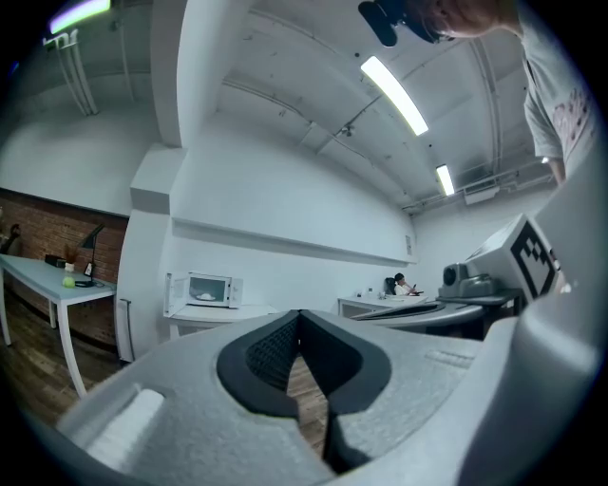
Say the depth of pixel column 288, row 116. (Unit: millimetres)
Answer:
1653 millimetres
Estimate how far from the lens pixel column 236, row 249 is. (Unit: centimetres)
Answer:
146.2 centimetres
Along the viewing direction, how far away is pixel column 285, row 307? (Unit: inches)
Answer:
63.6 inches
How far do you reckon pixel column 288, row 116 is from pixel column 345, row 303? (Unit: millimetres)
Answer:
2842 millimetres
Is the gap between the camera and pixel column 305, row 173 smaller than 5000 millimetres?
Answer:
Yes
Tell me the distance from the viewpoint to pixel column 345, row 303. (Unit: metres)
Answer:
1.962 metres
